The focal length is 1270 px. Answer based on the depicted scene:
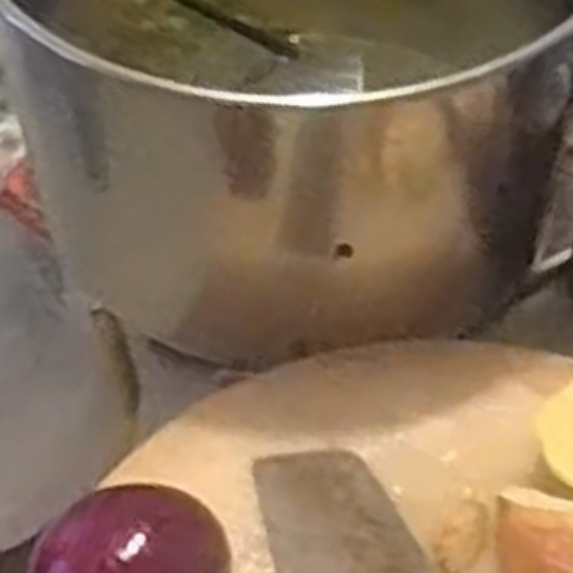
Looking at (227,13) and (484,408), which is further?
(227,13)

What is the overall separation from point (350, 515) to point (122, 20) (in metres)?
0.330

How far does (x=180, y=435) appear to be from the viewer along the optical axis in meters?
0.635

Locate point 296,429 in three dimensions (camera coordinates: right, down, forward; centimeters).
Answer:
(0.5, 7.2, 64.2)

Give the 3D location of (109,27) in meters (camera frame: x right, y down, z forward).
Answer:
(-0.104, -0.153, 0.746)

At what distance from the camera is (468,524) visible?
588 mm

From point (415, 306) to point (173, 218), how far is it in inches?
5.42

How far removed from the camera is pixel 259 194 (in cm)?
64.8

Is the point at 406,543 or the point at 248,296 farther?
the point at 248,296

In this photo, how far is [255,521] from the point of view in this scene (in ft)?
2.009

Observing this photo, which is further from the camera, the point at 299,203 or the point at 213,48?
the point at 213,48

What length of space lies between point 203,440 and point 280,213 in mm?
121

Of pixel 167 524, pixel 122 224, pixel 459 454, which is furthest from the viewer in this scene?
pixel 122 224

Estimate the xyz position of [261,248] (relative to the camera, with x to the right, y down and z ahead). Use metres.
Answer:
(-0.013, -0.020, 0.672)

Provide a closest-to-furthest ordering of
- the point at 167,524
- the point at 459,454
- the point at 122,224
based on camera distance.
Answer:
the point at 167,524 → the point at 459,454 → the point at 122,224

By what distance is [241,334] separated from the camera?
709 millimetres

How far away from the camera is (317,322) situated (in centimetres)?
68.7

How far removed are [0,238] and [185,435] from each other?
45.9 centimetres

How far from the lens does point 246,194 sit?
0.651 meters

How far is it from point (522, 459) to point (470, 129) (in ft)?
0.534

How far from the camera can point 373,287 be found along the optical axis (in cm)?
67.2

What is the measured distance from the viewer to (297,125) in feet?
2.036

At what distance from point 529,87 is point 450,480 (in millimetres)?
194
